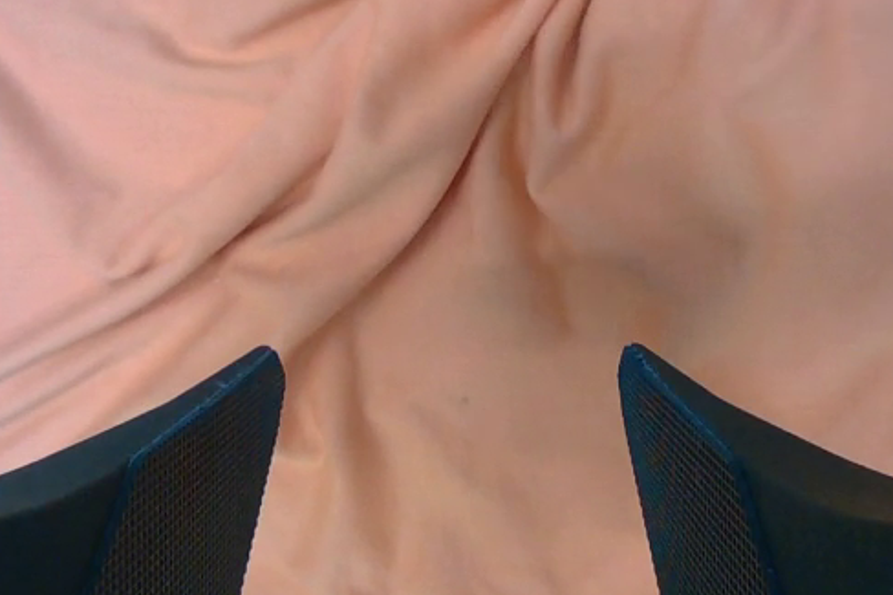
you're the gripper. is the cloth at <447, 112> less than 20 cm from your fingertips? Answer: yes
